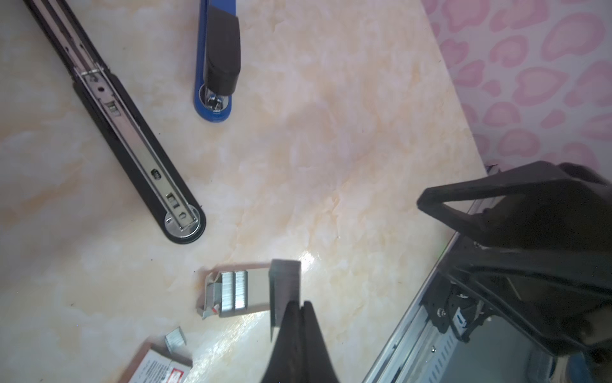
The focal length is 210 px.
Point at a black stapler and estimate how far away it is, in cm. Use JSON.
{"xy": [139, 146], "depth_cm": 17.5}
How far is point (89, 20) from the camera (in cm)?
18.7
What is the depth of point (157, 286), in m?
0.190
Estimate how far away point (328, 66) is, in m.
0.310
